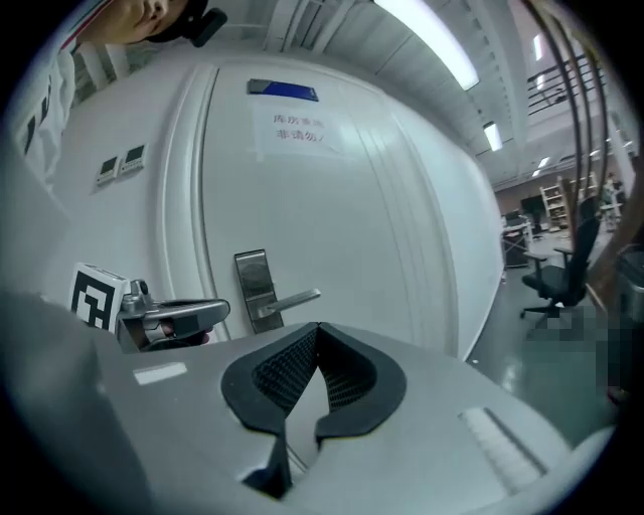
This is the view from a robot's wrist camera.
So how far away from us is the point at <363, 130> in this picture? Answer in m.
0.51
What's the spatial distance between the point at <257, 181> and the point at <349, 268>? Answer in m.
0.33
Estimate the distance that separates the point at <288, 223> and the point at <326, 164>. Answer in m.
0.23
